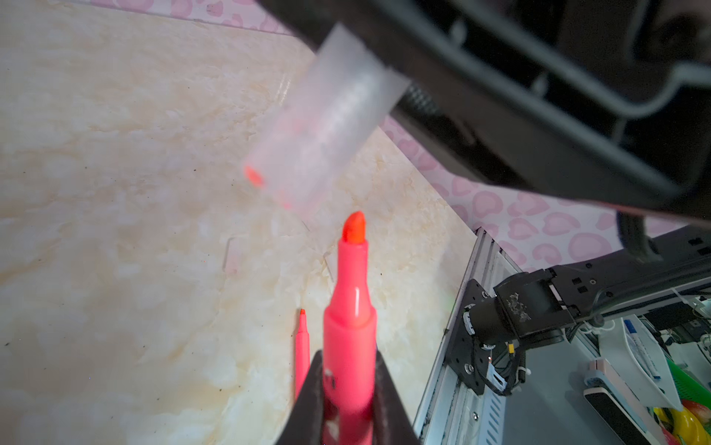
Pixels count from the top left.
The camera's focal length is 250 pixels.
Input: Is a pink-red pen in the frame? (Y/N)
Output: Y
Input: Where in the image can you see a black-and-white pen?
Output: no black-and-white pen visible
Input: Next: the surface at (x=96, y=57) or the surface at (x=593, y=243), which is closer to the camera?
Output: surface at (x=96, y=57)
